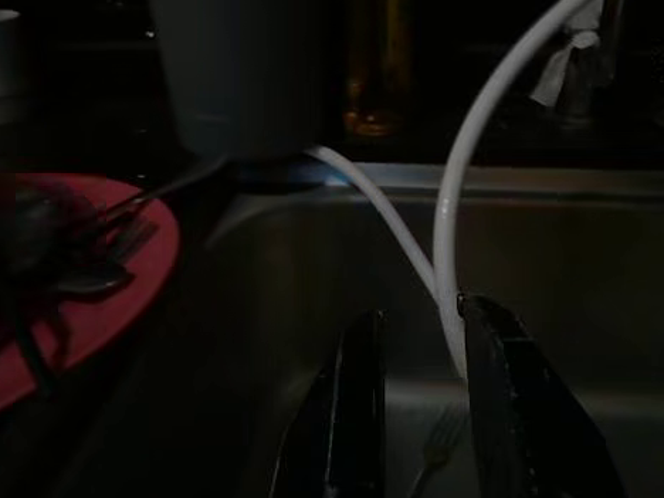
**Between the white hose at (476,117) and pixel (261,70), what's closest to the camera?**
white hose at (476,117)

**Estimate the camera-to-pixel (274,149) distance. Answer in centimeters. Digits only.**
38.2

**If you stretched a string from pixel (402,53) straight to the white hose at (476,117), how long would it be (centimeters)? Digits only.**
14.5

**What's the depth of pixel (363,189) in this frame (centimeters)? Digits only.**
36.4

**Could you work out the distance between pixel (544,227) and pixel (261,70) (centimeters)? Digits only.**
20.6

